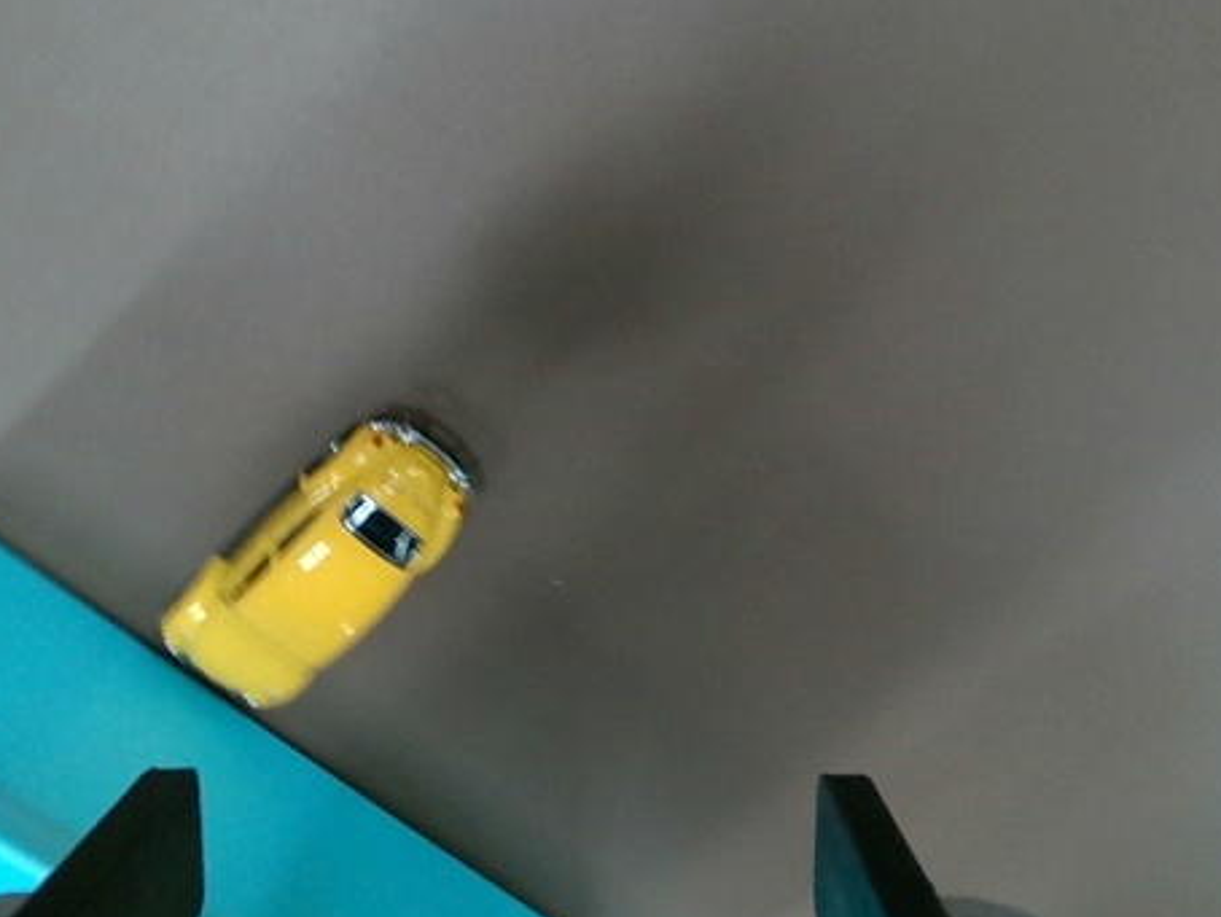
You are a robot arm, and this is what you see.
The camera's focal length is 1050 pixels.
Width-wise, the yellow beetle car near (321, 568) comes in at 5 centimeters.
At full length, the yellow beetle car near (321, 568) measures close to 10 centimeters.
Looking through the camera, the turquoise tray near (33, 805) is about 26 centimeters away.
